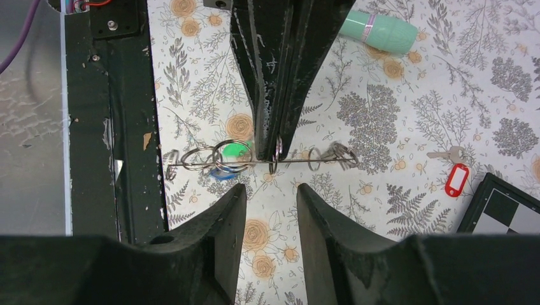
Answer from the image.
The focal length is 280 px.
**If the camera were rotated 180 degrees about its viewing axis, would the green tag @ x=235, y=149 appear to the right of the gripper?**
Yes

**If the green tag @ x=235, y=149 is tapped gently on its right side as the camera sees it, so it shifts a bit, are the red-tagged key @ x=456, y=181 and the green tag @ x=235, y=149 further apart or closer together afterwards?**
Further apart

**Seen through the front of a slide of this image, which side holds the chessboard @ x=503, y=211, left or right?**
Right

